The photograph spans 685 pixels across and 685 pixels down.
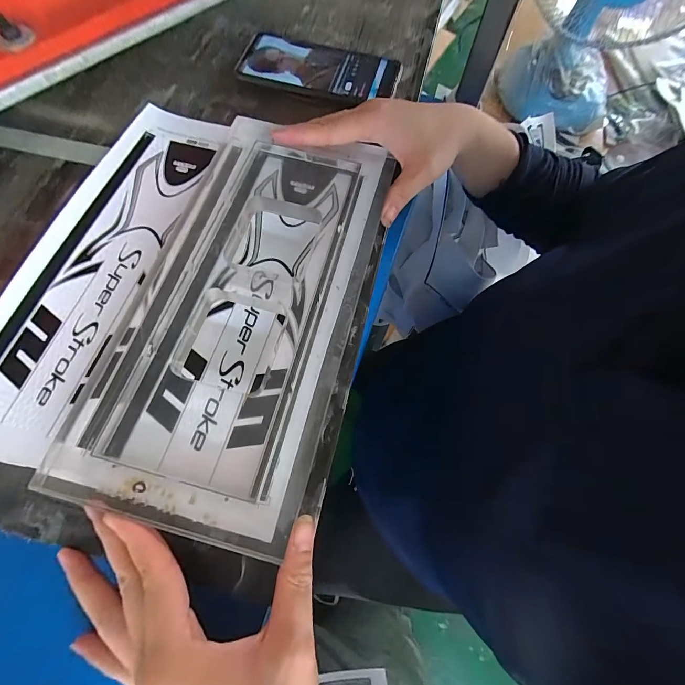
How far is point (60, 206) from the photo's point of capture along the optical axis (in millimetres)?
284

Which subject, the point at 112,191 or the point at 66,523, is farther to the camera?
the point at 112,191

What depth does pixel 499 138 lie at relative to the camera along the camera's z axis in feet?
1.032

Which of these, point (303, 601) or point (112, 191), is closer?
point (303, 601)

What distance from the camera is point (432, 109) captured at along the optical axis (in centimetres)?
28.7

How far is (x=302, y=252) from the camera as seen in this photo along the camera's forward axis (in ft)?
0.895

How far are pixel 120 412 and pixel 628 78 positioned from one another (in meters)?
1.455

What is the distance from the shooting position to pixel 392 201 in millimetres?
277

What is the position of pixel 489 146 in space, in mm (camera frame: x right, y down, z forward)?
(138, -185, 311)

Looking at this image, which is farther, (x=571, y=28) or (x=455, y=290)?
(x=571, y=28)

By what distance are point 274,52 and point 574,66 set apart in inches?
34.82

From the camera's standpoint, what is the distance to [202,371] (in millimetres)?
236

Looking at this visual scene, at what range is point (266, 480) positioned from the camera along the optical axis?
0.669 feet

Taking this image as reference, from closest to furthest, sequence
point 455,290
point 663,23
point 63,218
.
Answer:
point 63,218
point 455,290
point 663,23

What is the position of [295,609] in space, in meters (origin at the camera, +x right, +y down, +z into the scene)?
(-0.024, 0.136, 0.168)

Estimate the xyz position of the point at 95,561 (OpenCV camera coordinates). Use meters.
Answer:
(-0.145, 0.128, 0.194)

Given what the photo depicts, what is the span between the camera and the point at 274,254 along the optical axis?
0.275 metres

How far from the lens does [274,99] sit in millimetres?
339

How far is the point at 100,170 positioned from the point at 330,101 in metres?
0.228

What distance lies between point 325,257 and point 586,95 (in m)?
0.983

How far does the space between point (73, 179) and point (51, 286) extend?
114 millimetres

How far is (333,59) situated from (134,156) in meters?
0.229

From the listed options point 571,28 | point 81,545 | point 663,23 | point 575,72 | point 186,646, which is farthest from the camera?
point 663,23
